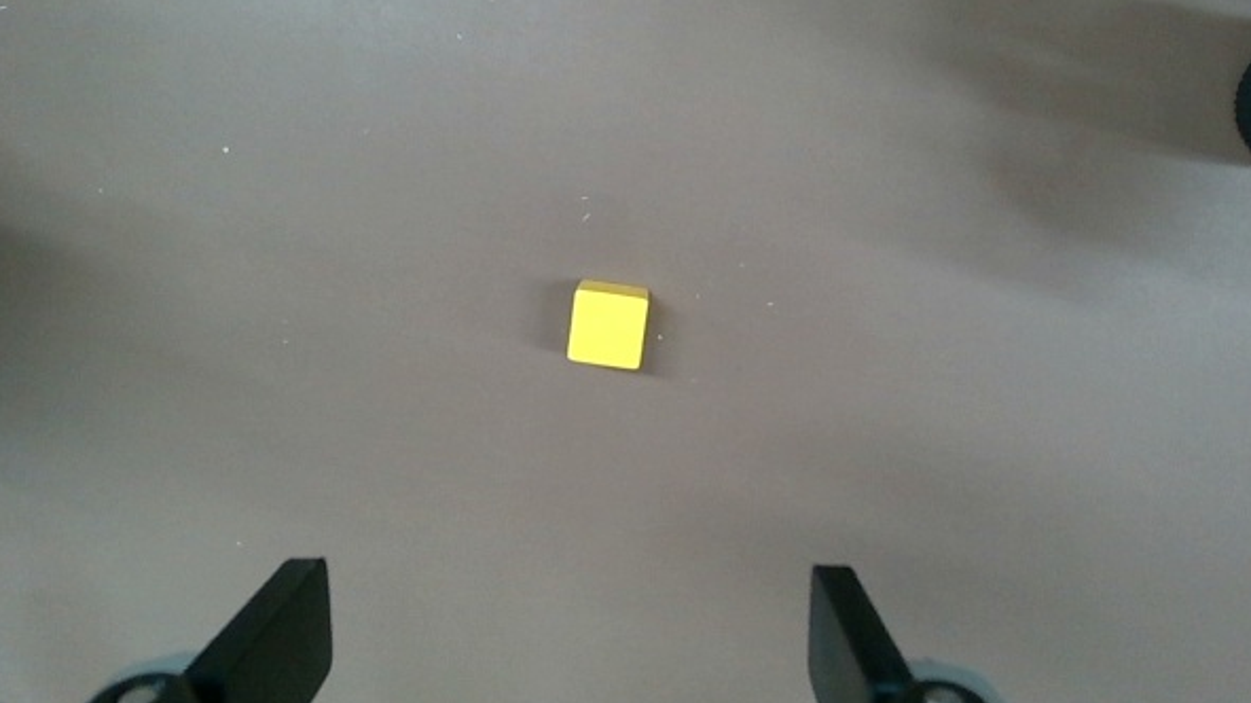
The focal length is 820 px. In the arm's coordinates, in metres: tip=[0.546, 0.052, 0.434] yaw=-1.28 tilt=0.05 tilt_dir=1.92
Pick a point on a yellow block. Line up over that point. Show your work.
Yellow block: pixel (610, 314)
Spot straight below the gripper: (642, 306)
Offset right in the image ≈ -0.020 m
Offset up in the image ≈ -0.005 m
Image right, in the arm's axes = (cos(yaw), sin(yaw)) = (cos(-1.28), sin(-1.28)) = (0.287, -0.958)
Image up, in the arm's axes = (-sin(yaw), cos(yaw)) = (0.958, 0.287)
Move = offset right · image right + offset up · image up = -0.020 · (0.287, -0.958) + (-0.005) · (0.958, 0.287) = (-0.011, 0.018) m
New position = tip + move = (0.546, 0.052) + (-0.011, 0.018) = (0.535, 0.070) m
Length of the move = √((-0.011)² + 0.018²) = 0.021 m
Lined up before the move (within 0.02 m)? 0.021 ≥ 0.02, so no
